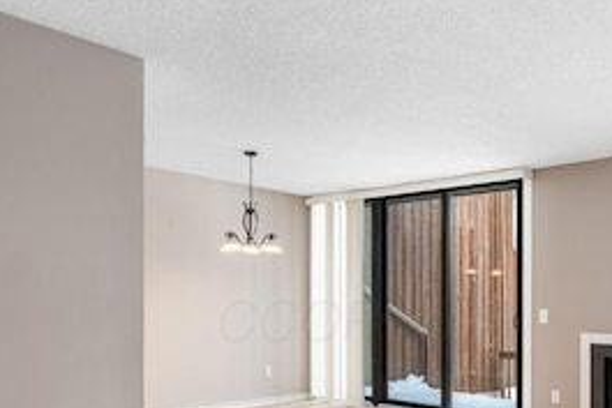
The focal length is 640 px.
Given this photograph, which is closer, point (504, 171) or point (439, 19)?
point (439, 19)

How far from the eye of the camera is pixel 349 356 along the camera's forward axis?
759cm

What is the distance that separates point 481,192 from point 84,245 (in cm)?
450

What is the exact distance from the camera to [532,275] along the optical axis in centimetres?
609

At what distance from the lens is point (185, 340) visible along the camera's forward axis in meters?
6.91

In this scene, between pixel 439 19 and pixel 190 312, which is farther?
pixel 190 312

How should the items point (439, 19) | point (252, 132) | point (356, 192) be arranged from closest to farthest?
point (439, 19) < point (252, 132) < point (356, 192)

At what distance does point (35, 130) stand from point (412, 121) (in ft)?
8.38

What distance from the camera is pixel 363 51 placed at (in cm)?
365

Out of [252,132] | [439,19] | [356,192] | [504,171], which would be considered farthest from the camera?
[356,192]

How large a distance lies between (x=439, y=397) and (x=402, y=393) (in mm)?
554

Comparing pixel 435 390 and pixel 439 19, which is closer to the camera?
pixel 439 19

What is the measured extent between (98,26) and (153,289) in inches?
145

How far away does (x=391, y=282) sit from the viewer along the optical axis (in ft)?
25.0

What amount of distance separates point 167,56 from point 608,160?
13.0ft

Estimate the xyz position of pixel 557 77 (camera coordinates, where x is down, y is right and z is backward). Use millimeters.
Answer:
(-724, 1491, -3855)

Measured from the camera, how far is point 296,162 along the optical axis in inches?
251

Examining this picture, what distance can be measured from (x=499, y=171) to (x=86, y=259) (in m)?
4.30

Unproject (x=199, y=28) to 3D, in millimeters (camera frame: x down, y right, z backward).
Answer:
(-837, -508, -3481)

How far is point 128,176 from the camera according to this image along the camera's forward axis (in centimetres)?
380

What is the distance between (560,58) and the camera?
3.59 meters

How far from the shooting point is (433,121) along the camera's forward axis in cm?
487

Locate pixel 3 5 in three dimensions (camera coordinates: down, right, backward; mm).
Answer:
(-887, -1395, -3383)
